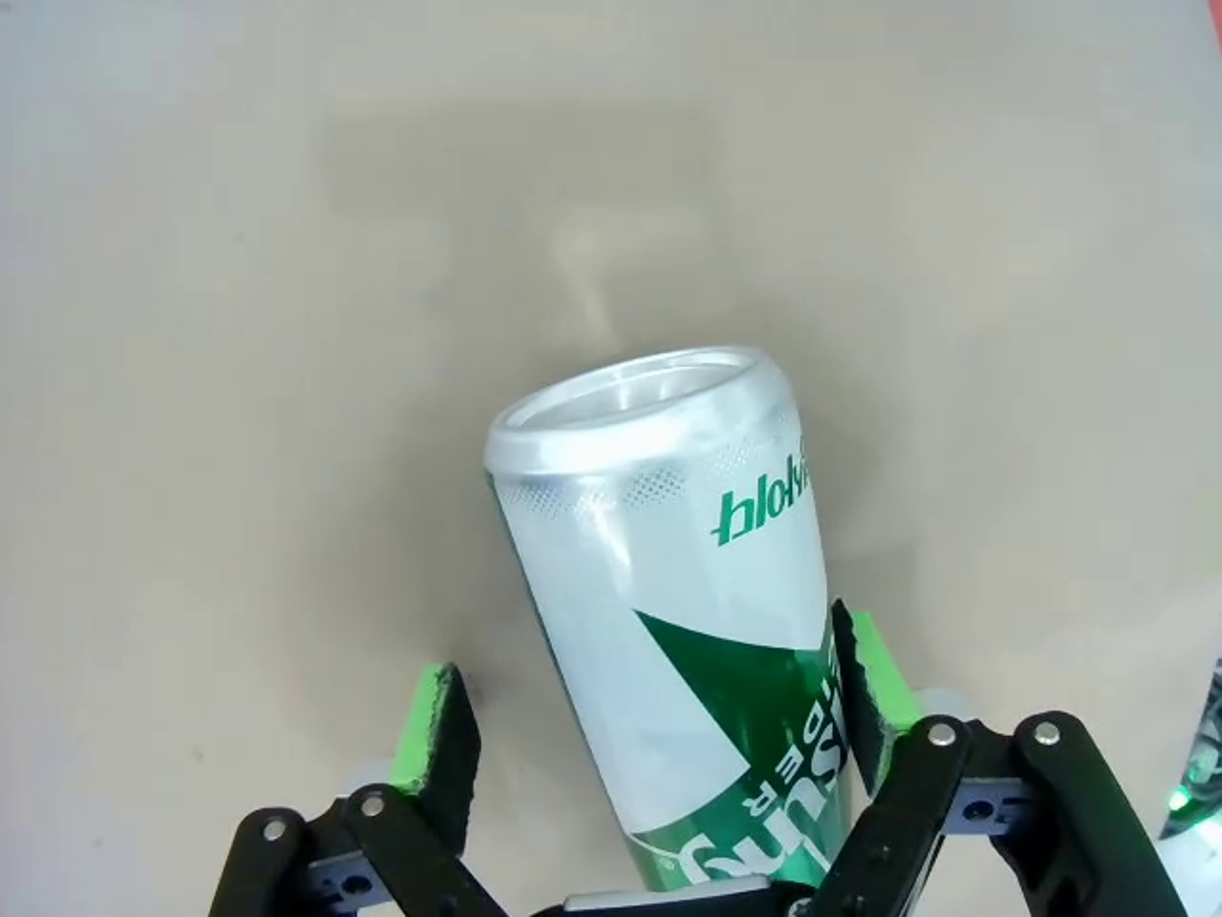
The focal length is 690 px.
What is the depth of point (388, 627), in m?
0.144
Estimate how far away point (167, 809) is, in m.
0.154
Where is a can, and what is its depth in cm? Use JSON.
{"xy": [652, 478], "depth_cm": 9.4}
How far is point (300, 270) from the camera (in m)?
0.121
